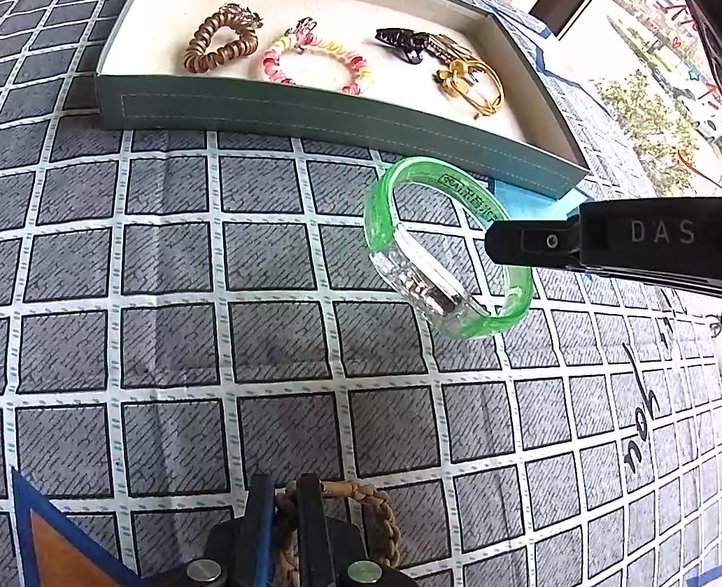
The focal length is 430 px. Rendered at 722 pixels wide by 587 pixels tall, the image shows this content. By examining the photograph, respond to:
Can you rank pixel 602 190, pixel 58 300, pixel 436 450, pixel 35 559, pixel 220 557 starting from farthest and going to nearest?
pixel 602 190 → pixel 436 450 → pixel 58 300 → pixel 35 559 → pixel 220 557

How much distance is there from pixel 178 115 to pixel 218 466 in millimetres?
164

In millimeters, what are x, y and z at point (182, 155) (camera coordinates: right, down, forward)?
(-82, -70, 189)

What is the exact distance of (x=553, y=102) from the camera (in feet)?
0.94

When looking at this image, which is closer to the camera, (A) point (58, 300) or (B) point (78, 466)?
(B) point (78, 466)

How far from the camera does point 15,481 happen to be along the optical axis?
106mm

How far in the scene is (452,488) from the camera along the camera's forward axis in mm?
167

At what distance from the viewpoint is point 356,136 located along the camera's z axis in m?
0.22

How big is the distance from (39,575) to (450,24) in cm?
48.7

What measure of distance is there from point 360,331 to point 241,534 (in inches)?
4.42

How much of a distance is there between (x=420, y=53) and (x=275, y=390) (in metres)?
0.28

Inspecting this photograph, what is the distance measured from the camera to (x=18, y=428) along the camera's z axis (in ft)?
0.38

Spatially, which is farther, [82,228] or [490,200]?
[490,200]

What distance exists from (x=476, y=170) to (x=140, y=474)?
0.790 feet

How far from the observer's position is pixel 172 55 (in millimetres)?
219

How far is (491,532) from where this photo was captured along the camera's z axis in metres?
0.16

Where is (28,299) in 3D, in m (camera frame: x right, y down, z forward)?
(-0.131, -0.004, 0.135)

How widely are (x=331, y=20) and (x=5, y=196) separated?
25.8cm

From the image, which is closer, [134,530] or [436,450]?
[134,530]

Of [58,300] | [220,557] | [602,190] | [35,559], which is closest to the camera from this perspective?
[220,557]

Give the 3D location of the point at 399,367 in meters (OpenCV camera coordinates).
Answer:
(0.016, 0.031, 0.180)

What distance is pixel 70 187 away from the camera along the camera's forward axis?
0.537 ft

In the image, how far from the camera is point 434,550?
0.499 feet
